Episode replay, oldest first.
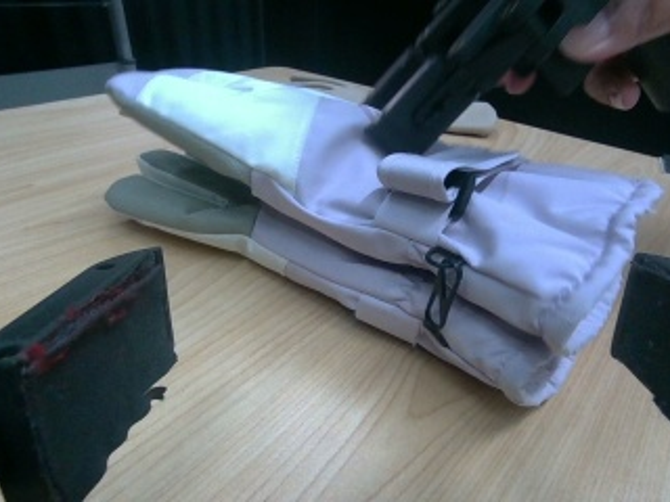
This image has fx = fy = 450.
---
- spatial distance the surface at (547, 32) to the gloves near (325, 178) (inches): 3.8
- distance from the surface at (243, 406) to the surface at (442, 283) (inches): 3.2
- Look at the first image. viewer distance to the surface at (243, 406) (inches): 6.1
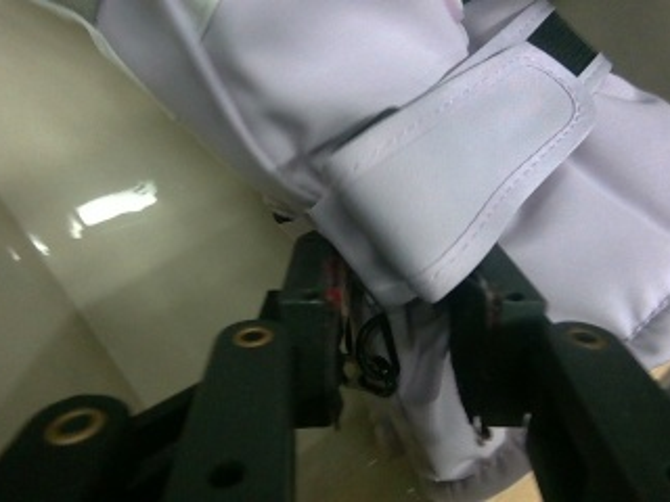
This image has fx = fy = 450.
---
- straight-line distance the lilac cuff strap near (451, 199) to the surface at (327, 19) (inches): 1.9
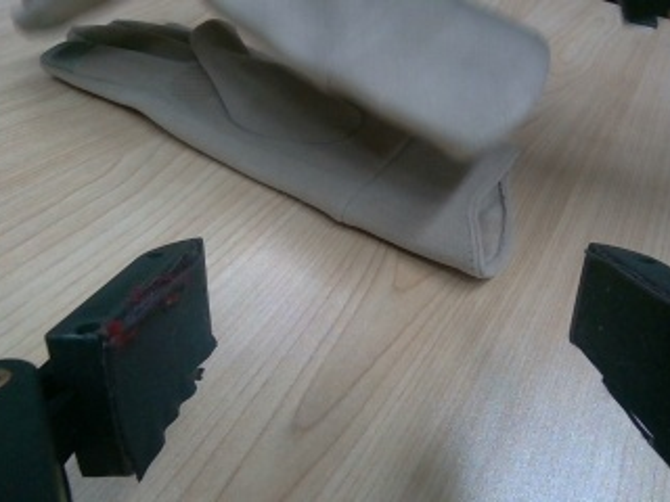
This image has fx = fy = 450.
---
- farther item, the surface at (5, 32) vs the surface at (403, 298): surface at (5, 32)
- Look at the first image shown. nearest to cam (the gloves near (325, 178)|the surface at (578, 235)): surface at (578, 235)
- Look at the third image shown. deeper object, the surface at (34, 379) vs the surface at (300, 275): surface at (300, 275)
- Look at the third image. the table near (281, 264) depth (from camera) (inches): 6.4
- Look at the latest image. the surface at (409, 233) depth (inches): 6.7
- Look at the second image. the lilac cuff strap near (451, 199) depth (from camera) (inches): 3.5
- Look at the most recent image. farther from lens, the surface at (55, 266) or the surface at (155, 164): surface at (155, 164)
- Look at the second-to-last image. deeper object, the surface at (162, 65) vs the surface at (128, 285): surface at (128, 285)
